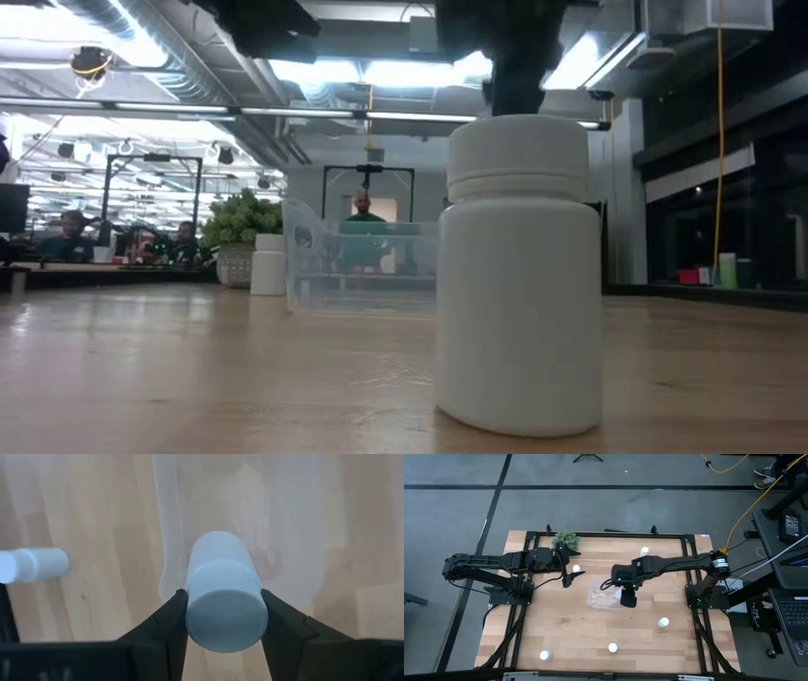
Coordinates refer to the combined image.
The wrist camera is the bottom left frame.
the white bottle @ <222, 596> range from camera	86 millimetres.
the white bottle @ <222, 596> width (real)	33 millimetres.
